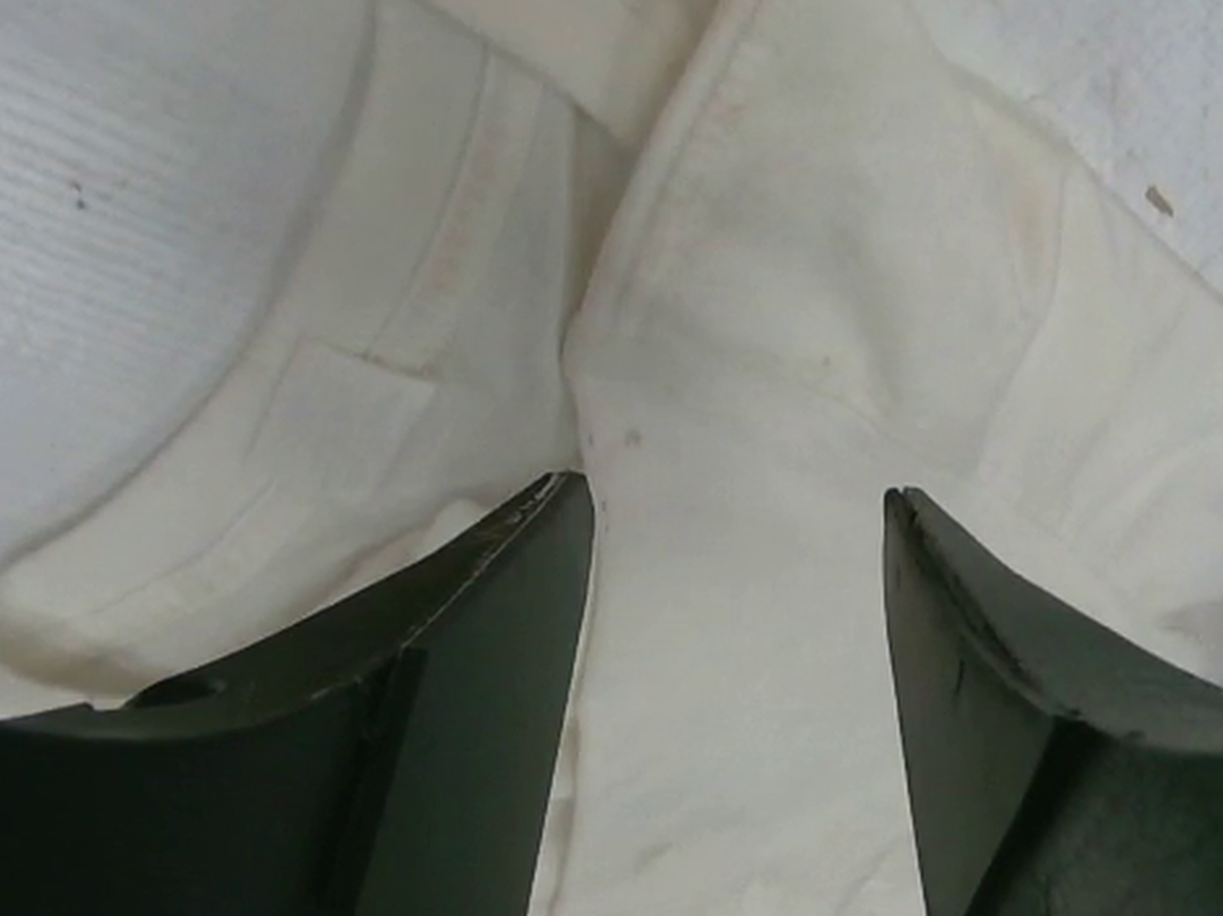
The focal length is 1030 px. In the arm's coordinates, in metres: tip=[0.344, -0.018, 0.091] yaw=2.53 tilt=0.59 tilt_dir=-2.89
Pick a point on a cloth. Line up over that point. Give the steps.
Cloth: at (676, 225)
Where the gripper would land: (598, 321)
Error right in the image ≈ 0.018 m
Error up in the image ≈ 0.020 m
Image right, in the arm's axes = (cos(yaw), sin(yaw)) = (cos(2.53), sin(2.53)) = (-0.819, 0.574)
Image up, in the arm's axes = (-sin(yaw), cos(yaw)) = (-0.574, -0.819)
Move = error right × image right + error up × image up = 0.018 × (-0.819, 0.574) + 0.020 × (-0.574, -0.819) = (-0.026, -0.006) m
New position = tip + move = (0.344, -0.018) + (-0.026, -0.006) = (0.318, -0.024) m
Distance to move = √((-0.026)² + (-0.006)²) = 0.027 m
Lined up before the move (within 0.02 m)? 0.027 ≥ 0.02, so no
